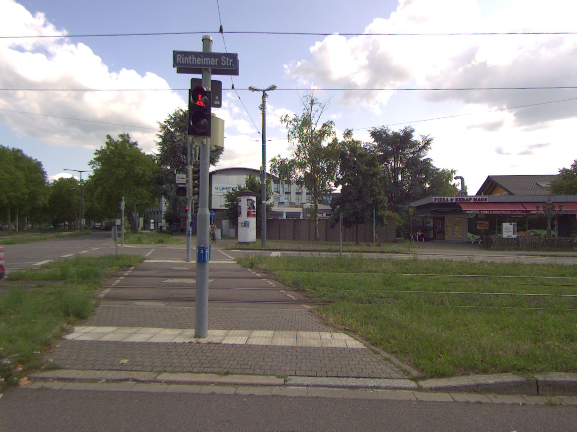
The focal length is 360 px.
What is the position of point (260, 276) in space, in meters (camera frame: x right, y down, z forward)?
(-0.75, 1.57, 9.58)

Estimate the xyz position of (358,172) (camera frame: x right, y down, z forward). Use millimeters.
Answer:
(5656, -3422, 28862)

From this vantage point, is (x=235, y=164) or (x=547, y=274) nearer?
(x=547, y=274)

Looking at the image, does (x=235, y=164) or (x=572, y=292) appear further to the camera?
(x=235, y=164)

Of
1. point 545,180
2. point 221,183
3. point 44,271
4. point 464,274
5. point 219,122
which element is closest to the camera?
point 219,122

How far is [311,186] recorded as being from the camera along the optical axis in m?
32.5

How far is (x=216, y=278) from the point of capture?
366 inches

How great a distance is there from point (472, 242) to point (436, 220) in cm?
578

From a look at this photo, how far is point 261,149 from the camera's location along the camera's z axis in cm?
2455

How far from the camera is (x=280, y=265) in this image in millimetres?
11743

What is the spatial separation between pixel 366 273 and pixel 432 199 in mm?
22826

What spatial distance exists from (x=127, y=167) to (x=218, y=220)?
12.8 meters

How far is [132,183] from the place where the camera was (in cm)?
4415

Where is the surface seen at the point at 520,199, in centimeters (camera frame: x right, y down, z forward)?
(1911, -128, 2922)

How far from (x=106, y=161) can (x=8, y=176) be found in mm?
20496

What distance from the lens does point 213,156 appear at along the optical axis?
49.3 meters

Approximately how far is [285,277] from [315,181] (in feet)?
81.1

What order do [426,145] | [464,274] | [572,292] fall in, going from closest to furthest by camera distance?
[572,292], [464,274], [426,145]

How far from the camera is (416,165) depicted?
58048 mm

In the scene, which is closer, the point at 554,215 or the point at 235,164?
the point at 554,215

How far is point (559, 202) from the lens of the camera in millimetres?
25612

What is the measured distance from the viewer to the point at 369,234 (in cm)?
3437

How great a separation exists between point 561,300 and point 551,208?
86.6 feet
